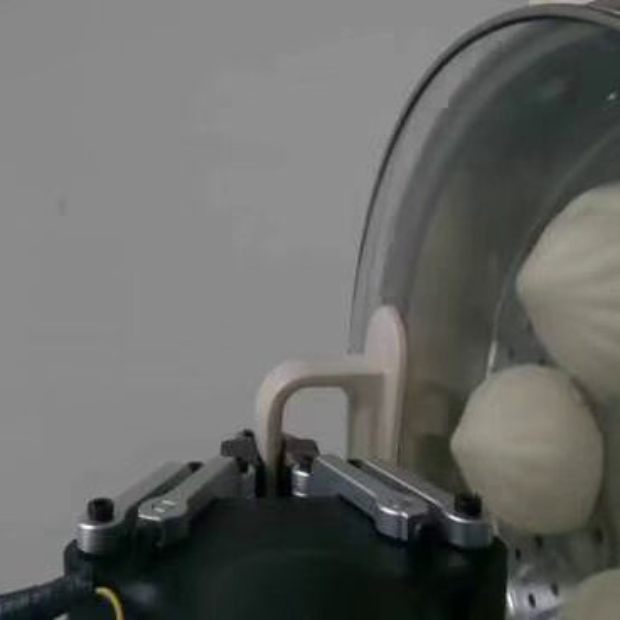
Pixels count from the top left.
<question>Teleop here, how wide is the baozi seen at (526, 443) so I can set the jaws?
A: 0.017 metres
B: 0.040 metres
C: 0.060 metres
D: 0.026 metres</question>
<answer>C: 0.060 metres</answer>
